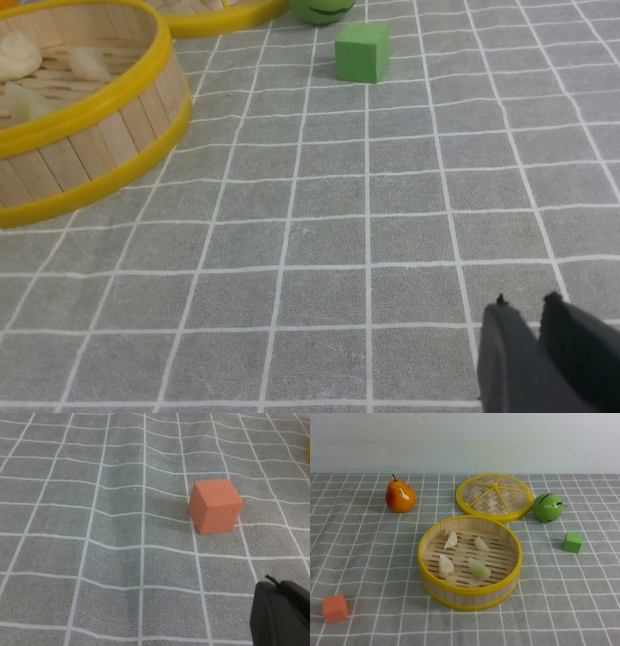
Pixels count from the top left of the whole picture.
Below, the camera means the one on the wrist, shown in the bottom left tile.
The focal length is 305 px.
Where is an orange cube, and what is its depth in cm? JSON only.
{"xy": [216, 506], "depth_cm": 26.6}
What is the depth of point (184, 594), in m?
0.24
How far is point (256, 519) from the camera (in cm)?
30.6
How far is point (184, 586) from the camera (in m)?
0.24
